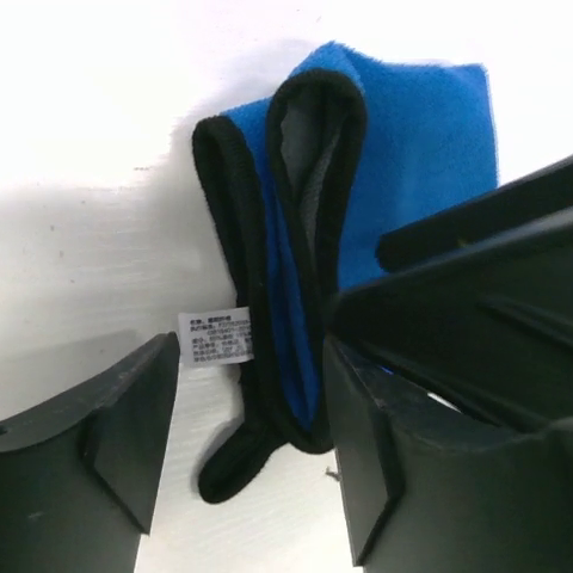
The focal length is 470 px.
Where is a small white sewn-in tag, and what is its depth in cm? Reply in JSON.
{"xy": [215, 337], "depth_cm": 17.1}
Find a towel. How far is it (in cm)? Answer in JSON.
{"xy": [386, 131], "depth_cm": 17.5}
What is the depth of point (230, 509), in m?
0.193
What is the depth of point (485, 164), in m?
0.215
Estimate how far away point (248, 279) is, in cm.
16.8
